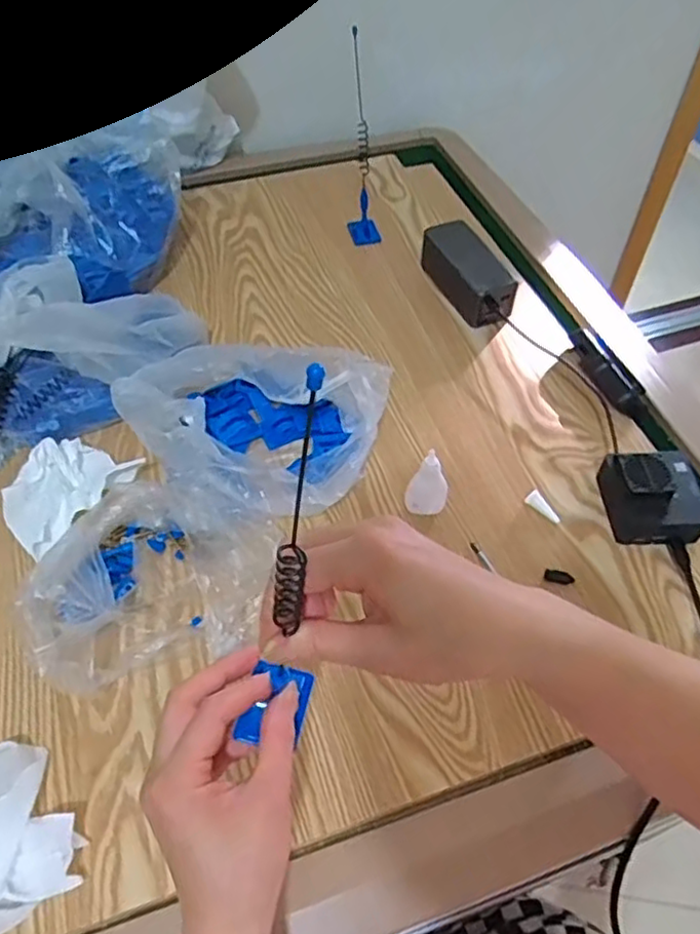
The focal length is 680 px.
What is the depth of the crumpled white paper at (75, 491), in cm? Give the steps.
Endpoints: (29, 556), (144, 459)
Physical span ≈ 13.0 cm
Span in pixels = √((144 - 29)² + (556 - 459)²) = 150 px
Depth = focal length · physical span / span in pixels = 680 · 13.0 / 150 = 58.9 cm
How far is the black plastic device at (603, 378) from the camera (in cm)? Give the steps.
Endpoints: (574, 332), (640, 415)
Physical span ≈ 10.6 cm
Span in pixels = √((640 - 574)² + (415 - 332)²) = 106 px
Depth = focal length · physical span / span in pixels = 680 · 10.6 / 106 = 68.0 cm
